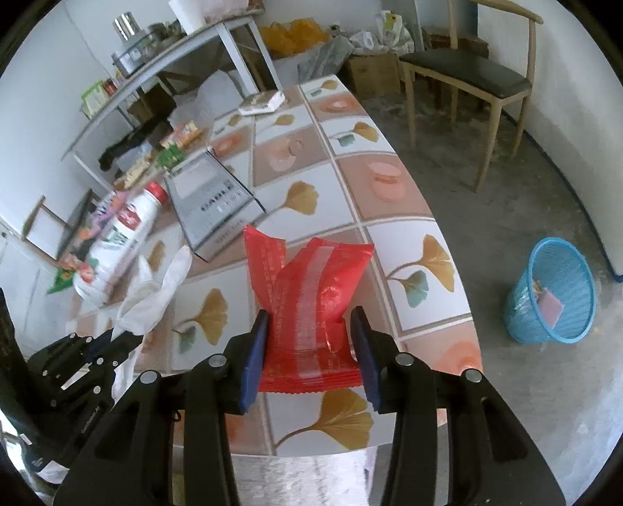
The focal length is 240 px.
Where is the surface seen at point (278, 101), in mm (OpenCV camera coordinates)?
(-57, -286, 372)

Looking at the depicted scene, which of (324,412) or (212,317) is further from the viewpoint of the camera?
(212,317)

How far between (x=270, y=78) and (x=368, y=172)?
4.840ft

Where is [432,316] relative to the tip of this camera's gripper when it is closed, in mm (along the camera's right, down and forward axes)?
(86, 5, 20)

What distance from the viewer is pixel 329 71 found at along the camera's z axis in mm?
989

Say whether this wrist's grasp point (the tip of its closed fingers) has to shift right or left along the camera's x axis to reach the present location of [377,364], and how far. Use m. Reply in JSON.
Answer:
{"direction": "right", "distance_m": 0.022}

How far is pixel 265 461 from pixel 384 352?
5.19 inches

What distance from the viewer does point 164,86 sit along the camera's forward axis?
140.2 cm

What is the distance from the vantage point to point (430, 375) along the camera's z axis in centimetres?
6.6

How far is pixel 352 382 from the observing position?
0.103 meters

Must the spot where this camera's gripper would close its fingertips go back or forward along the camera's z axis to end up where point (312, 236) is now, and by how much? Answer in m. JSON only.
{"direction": "forward", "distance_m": 0.076}

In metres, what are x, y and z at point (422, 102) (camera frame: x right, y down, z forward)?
(0.639, -0.870, 1.030)

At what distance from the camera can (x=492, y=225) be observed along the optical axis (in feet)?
2.029

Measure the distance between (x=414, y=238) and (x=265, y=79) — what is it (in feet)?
5.222

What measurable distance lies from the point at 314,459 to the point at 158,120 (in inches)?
63.98

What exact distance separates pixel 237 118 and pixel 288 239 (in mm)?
352

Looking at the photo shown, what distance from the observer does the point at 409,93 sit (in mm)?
673

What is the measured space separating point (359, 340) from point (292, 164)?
8.97 inches

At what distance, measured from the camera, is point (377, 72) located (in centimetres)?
102.3

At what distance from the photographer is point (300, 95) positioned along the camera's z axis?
38.0 centimetres

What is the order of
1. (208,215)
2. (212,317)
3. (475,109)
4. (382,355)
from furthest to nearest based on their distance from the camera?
(475,109), (208,215), (212,317), (382,355)

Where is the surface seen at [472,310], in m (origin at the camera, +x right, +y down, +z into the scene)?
(0.448, 0.145, 0.533)

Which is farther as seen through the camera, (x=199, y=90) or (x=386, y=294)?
(x=199, y=90)

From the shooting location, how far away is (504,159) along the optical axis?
2.330ft

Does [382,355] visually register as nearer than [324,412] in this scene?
Yes

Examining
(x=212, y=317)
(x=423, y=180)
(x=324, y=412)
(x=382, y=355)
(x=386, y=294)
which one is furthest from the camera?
(x=423, y=180)

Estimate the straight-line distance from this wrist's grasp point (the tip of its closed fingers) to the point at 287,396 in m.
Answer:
0.063
